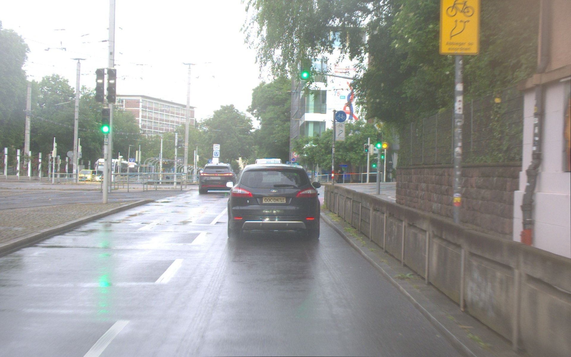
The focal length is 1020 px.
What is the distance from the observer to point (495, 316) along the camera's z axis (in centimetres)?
857

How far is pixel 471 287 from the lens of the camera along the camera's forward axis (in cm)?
964

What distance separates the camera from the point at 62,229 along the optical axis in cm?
2103

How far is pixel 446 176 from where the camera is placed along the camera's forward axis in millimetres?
25210

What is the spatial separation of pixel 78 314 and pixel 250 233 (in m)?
8.75

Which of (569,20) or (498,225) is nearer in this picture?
(569,20)

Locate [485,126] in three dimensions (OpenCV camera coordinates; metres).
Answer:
(4.06, -0.96, 20.50)

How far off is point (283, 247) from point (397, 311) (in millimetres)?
8251

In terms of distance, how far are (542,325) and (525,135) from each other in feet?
33.4

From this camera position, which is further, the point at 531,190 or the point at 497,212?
the point at 497,212

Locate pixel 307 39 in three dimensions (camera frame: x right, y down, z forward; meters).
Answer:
(0.76, -4.21, 31.97)

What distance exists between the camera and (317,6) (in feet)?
105

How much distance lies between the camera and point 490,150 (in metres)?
19.9

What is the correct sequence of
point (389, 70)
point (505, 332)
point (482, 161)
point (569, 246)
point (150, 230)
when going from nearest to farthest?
point (505, 332) → point (569, 246) → point (482, 161) → point (150, 230) → point (389, 70)

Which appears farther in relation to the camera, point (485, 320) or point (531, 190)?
point (531, 190)

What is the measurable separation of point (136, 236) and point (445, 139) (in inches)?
346

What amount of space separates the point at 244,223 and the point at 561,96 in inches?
272

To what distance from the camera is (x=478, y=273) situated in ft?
30.8

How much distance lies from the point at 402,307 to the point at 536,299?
12.6ft

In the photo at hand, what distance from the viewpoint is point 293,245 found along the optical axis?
1920cm

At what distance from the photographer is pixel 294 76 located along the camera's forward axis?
32059 mm

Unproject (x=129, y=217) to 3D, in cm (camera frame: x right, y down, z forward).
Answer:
(-428, 117, 2833)

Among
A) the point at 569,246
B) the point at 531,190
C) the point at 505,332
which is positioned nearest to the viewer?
the point at 505,332
